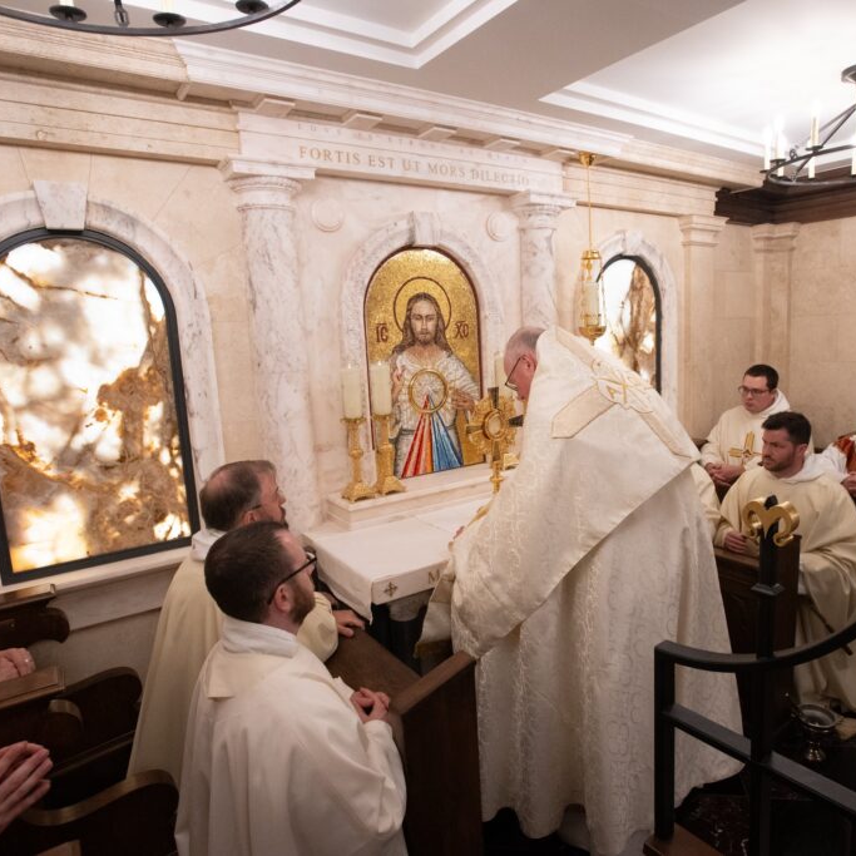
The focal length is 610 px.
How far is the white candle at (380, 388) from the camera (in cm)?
408.6
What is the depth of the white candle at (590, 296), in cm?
446.1
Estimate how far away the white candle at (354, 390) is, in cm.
398.3
